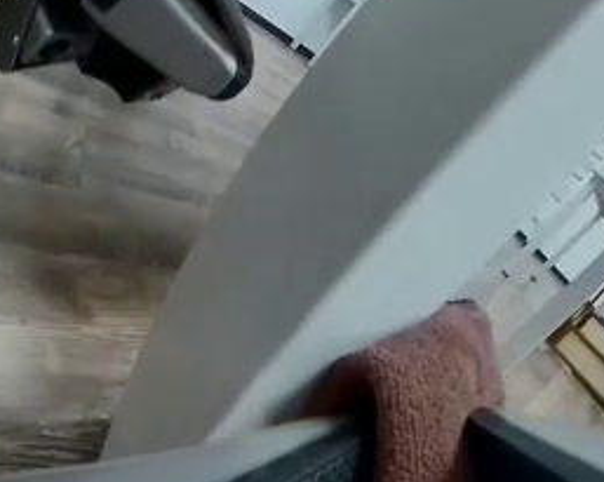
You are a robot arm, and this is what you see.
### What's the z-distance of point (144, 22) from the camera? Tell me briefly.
12.8 cm, roughly.

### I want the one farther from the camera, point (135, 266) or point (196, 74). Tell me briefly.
It would be point (135, 266).

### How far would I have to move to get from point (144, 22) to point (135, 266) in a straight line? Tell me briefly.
Just about 37.2 cm.

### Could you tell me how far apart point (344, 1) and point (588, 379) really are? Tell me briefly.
Close to 359.9 cm.

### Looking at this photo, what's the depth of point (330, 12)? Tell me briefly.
It's 311.7 cm away.

